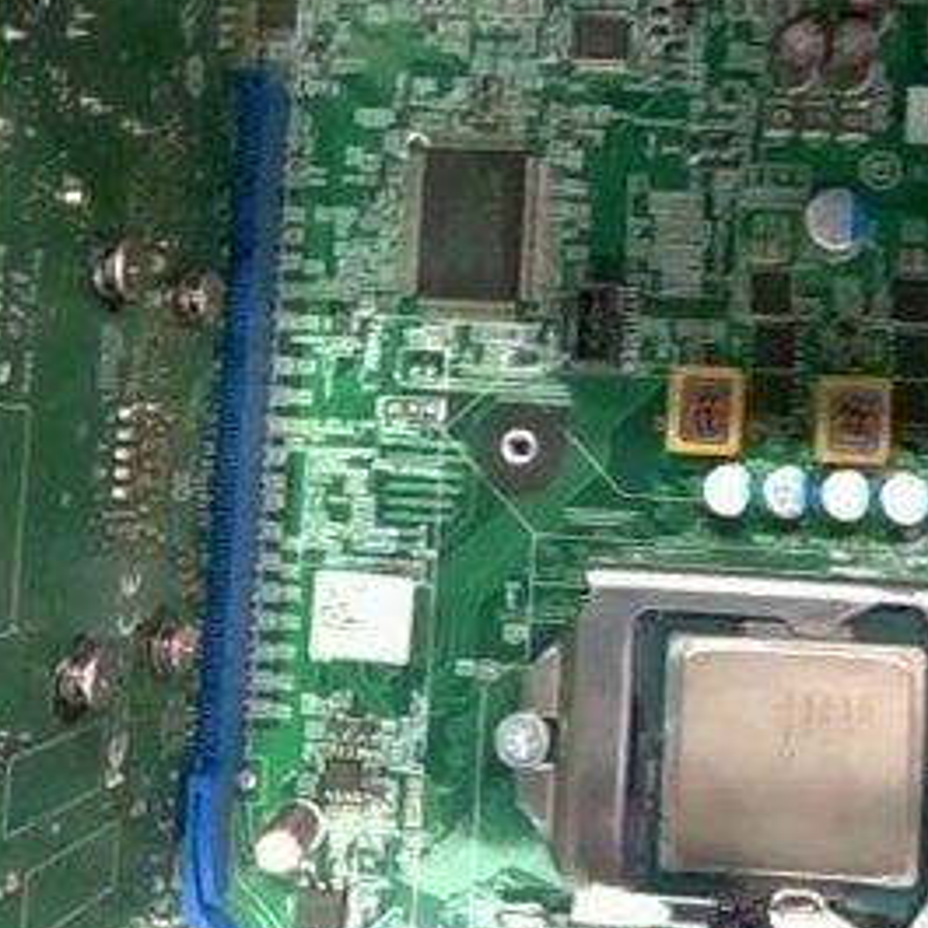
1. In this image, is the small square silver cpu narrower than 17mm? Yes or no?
no
